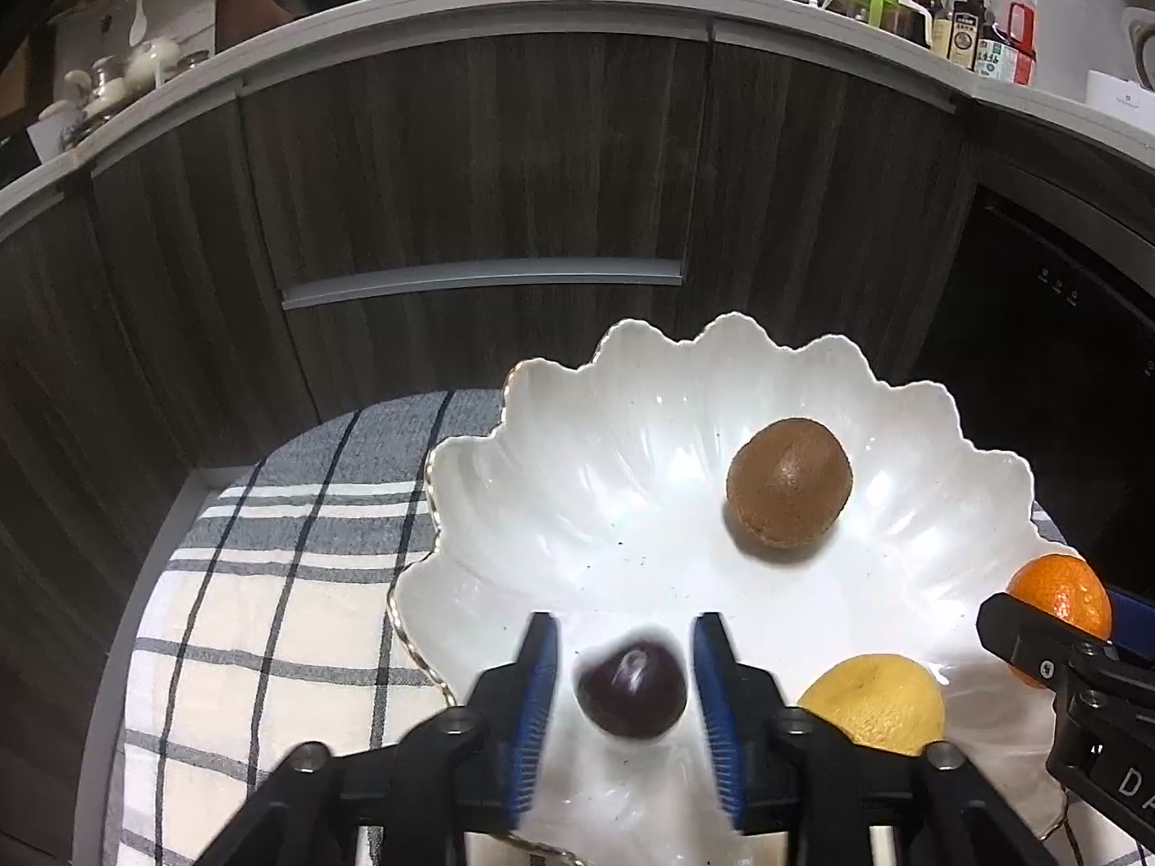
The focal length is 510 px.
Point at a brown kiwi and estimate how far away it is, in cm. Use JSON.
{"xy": [787, 484], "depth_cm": 21.1}
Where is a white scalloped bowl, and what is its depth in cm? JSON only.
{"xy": [587, 509], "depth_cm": 23.9}
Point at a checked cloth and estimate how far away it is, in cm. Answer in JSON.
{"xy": [268, 646], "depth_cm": 19.0}
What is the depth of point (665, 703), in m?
0.11
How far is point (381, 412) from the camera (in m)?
0.31
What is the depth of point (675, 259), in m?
0.62
